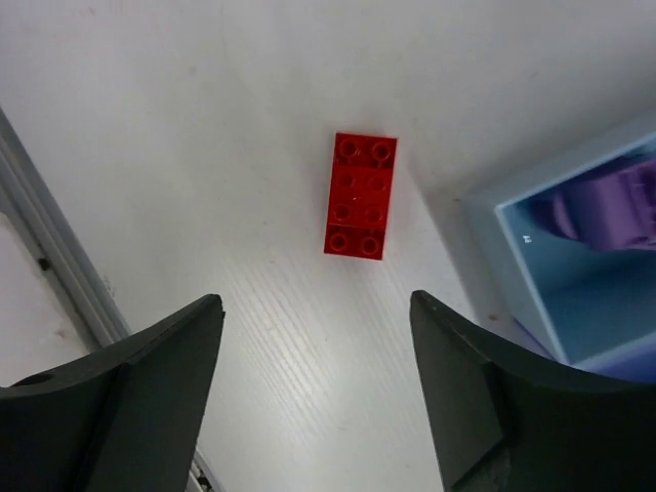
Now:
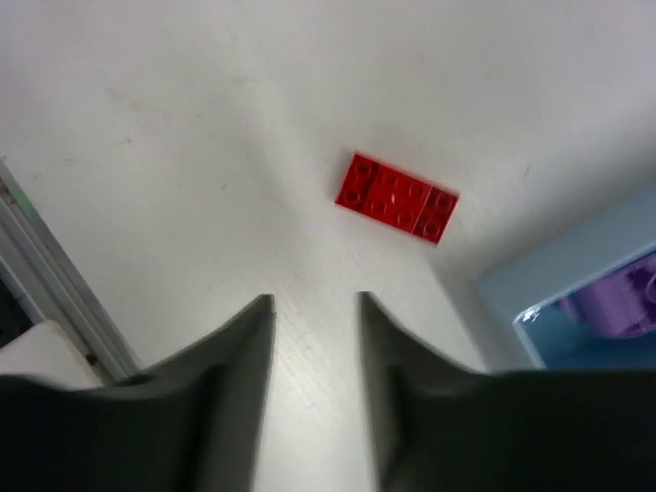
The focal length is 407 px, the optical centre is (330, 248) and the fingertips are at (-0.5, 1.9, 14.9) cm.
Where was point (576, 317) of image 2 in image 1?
[571, 230]
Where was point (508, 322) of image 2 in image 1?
[490, 208]
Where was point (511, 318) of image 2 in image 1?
[495, 204]
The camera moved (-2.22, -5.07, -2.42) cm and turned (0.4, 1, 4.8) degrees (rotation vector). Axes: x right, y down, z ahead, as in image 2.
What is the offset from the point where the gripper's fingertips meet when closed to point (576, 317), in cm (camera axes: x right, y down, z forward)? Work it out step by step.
Match in image 1: (571, 230)
Lens distortion: small
With the camera's turn undone = (571, 230) rotated by (-0.4, -1, -4.8) degrees = (559, 213)
Disparity in y = 213 − 317 = -104 px
Pixels from centre = 213 − 248 = -35 px
Depth = (focal length × move down − pixels from centre × move ahead) / disparity = (407 × (-5.07) − (-35) × (-2.42)) / (-104) = (-2063.49 − 84.7) / (-104) = -2148.19 / (-104) = 20.7 cm
Right of the camera ≈ 12.8 cm
Down from the camera ≈ 3.5 cm
From the fingertips = (right, down, depth) − fingertips = (12.8, 3.5, 20.7) − (-0.5, 1.9, 14.9) = (13.3, 1.6, 5.8) cm
Between the fingers? no
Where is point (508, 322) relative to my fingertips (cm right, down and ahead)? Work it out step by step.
Match in image 1: (490, 208)
Lens distortion: small
With the camera's turn undone = (490, 208) rotated by (-0.4, -1, -4.8) degrees = (478, 198)
Disparity in y = 198 − 322 = -124 px
Pixels from centre = 198 − 248 = -50 px
Depth = (focal length × move down − pixels from centre × move ahead) / disparity = (407 × (-5.07) − (-50) × (-2.42)) / (-124) = (-2063.49 − 121) / (-124) = -2184.49 / (-124) = 17.6 cm
Right of the camera = (x − centre x) × depth / focal length = (508 − 330) × 17.6 / 407 = 7.7 cm
Down from the camera = (y − centre y) × depth / focal length = (322 − 248) × 17.6 / 407 = 3.2 cm
From the fingertips = (right, down, depth) − fingertips = (7.7, 3.2, 17.6) − (-0.5, 1.9, 14.9) = (8.2, 1.3, 2.7) cm
Between the fingers? no
